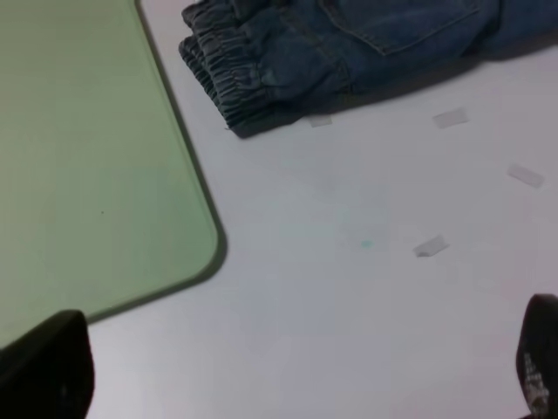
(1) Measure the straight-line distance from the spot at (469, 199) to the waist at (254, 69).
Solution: 21.1 centimeters
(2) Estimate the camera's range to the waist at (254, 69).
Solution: 44.5 centimeters
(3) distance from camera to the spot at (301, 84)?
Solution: 44.4 centimeters
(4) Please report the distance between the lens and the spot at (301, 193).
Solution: 45.5 centimeters
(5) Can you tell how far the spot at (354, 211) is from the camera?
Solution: 44.7 centimeters
